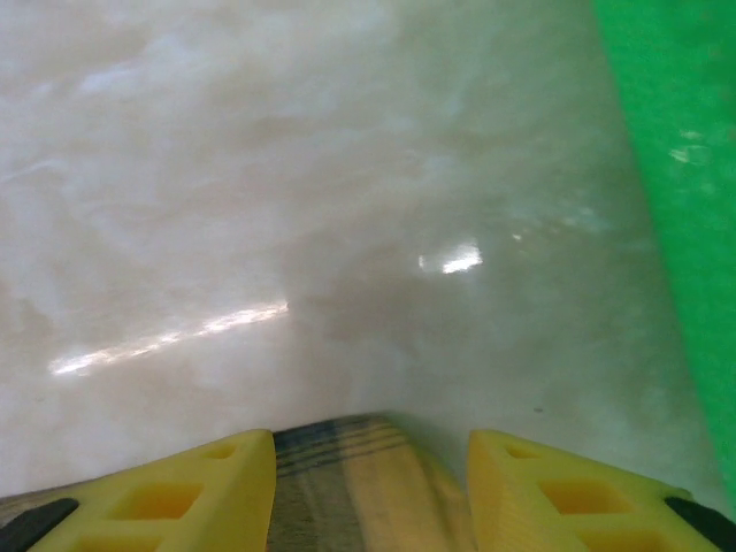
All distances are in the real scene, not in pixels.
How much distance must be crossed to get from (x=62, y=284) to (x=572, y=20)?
17.9 centimetres

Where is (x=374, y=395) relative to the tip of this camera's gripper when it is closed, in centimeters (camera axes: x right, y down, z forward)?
(0.1, 0.3, 5.8)

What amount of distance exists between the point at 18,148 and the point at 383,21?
0.120 metres

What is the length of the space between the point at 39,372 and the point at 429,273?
0.445ft

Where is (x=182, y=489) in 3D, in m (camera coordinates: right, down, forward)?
(-0.029, 0.033, 0.071)

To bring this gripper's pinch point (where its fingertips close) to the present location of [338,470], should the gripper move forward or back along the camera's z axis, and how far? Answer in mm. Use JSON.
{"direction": "forward", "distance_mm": 53}

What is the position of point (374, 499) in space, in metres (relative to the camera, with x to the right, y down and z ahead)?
(0.002, 0.070, 0.145)

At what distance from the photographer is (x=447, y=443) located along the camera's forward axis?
0.505 feet

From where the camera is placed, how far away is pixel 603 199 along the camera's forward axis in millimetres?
140

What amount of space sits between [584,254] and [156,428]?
15.4 cm

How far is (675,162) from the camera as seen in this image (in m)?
0.126

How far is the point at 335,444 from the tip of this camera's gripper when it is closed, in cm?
5.9

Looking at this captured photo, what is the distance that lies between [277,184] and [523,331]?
0.092 meters

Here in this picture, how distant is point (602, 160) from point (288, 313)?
110mm

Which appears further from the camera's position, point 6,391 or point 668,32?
point 6,391

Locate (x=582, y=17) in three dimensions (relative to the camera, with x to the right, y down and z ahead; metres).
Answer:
(0.063, -0.078, 0.132)

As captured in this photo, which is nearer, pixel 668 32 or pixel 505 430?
pixel 668 32

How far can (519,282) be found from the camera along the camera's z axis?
0.145 metres

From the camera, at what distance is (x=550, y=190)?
0.140 m

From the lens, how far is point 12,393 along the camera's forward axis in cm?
15.4

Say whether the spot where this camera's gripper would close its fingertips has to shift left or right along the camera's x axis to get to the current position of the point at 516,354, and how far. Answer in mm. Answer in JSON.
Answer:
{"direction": "right", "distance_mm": 48}

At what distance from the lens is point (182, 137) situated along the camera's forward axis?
0.457 feet

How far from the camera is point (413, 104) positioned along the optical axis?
0.448 ft

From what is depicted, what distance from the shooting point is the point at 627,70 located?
128mm
